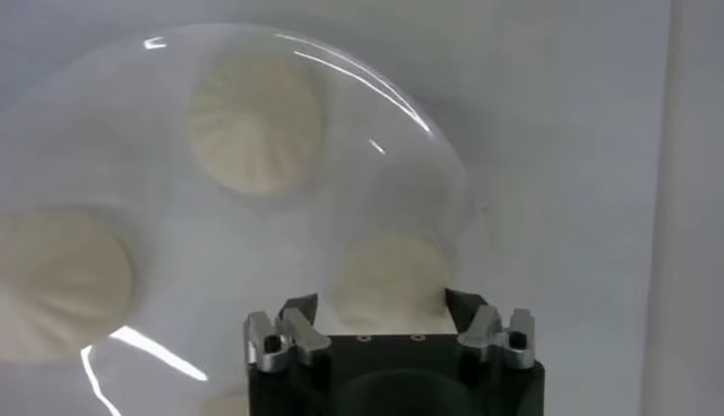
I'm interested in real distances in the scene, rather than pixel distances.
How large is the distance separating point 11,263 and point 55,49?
0.137 metres

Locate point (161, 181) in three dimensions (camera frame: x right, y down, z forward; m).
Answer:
(-0.125, -0.021, 0.228)

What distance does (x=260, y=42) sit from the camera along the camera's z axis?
223 millimetres

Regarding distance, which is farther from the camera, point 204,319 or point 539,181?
point 539,181

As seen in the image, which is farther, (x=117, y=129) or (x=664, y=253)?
(x=664, y=253)

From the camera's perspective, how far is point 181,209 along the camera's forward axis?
0.231 meters

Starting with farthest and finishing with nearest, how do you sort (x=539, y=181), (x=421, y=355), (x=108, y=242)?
(x=539, y=181) → (x=108, y=242) → (x=421, y=355)

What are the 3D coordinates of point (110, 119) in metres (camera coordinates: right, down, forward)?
(-0.148, -0.056, 0.215)

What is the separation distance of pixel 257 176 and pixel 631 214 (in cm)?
28.4

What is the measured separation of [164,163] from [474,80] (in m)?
0.220

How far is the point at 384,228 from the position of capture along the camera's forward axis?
250 millimetres

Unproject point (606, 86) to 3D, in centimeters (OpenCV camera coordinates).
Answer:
(19.2, -10.2, 29.3)

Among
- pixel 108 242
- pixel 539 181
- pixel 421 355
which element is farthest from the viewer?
pixel 539 181

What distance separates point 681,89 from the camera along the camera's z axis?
305 mm

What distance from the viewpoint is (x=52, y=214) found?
206mm

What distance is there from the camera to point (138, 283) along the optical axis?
0.732 ft

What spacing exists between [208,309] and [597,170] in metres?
0.299

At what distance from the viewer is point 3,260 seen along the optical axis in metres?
0.178

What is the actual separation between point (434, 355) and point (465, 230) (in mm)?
117

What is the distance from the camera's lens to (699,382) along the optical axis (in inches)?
11.22

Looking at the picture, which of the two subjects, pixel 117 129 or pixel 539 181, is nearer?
pixel 117 129

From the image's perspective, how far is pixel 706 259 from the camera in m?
0.295

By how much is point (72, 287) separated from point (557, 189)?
314 mm
